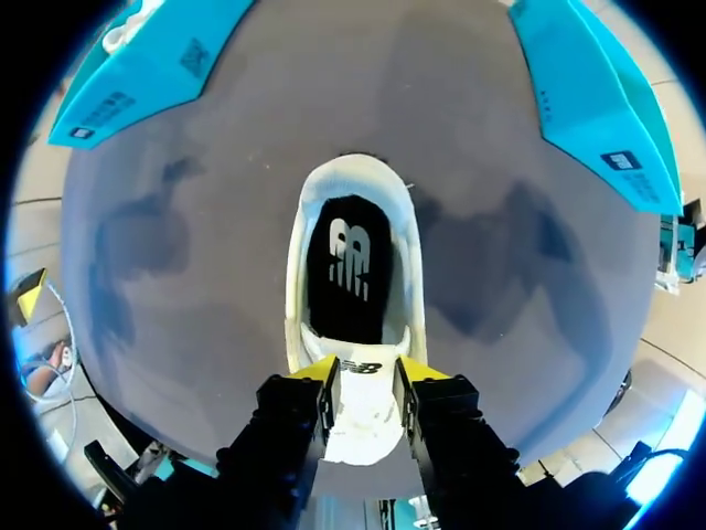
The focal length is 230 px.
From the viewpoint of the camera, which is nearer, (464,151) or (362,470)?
(464,151)

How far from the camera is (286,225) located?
0.194 m

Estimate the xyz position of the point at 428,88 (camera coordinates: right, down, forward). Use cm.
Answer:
(6.0, -18.3, 17.5)

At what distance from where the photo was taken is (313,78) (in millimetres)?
167

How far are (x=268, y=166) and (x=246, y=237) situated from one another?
69mm

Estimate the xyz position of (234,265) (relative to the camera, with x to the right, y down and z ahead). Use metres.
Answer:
(-0.129, -0.006, 0.198)

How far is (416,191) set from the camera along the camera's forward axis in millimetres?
195

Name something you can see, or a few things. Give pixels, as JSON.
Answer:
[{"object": "shoe tongue", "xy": [362, 391]}]

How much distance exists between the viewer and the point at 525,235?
20.9cm

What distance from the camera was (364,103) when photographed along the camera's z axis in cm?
17.6

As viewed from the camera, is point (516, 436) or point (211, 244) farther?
point (516, 436)

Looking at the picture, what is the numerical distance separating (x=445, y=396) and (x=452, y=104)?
246mm

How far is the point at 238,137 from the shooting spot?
0.570ft

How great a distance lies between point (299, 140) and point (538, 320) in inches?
13.13

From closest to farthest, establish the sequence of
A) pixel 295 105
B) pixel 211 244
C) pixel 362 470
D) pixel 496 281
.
1. pixel 295 105
2. pixel 211 244
3. pixel 496 281
4. pixel 362 470

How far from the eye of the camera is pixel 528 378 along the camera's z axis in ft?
0.813

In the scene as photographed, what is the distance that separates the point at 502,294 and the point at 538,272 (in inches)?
2.33

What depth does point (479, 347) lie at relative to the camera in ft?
0.752
